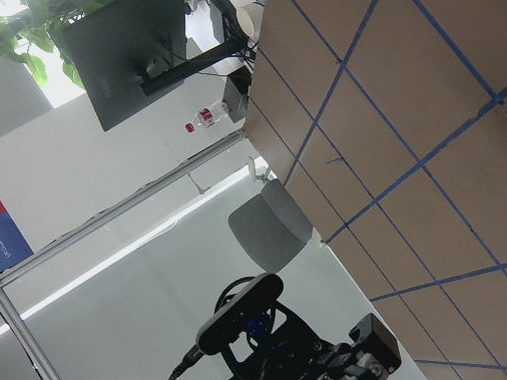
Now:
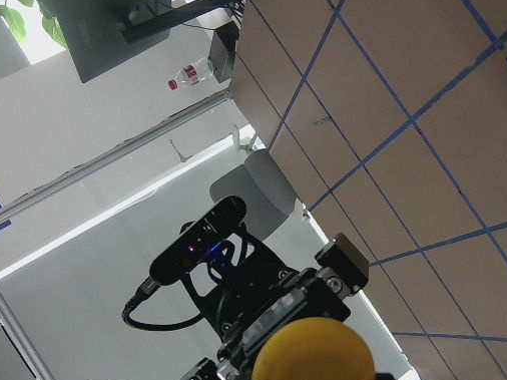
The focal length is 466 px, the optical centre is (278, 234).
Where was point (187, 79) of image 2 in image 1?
[203, 122]
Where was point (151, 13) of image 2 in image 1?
[167, 65]
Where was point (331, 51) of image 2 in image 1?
[339, 99]
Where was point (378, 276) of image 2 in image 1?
[397, 306]
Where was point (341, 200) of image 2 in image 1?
[357, 233]
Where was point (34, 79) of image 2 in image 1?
[57, 124]
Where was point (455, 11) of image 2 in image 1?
[455, 69]
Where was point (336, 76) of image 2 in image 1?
[345, 121]
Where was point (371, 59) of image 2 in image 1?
[378, 108]
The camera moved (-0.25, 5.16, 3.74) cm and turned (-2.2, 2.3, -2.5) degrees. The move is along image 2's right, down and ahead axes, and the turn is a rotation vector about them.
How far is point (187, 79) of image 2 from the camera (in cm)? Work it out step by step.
Same point in image 1: (203, 122)
Lens distortion: small
Without the rotation = (203, 122) rotated by (2.2, -2.3, 2.5) degrees = (188, 98)
Parallax in y = 98 − 79 = 19 px
Pixels from centre = 98 − 234 = -136 px
Depth = (focal length × move down − pixels from centre × move ahead) ÷ parallax = (466 × 5.16 − (-136) × 3.74) ÷ 19 = (2404.56 − (-508.64)) ÷ 19 = 2913.2 ÷ 19 = 153.3 cm
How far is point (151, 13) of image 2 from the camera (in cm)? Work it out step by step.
Same point in image 1: (167, 65)
Lens distortion: small
Without the rotation = (167, 65) rotated by (2.2, -2.3, 2.5) degrees = (153, 37)
Parallax in y = 37 − 13 = 24 px
Pixels from centre = 37 − 234 = -197 px
Depth = (focal length × move down − pixels from centre × move ahead) ÷ parallax = (466 × 5.16 − (-197) × 3.74) ÷ 24 = (2404.56 − (-736.78)) ÷ 24 = 3141.34 ÷ 24 = 130.9 cm
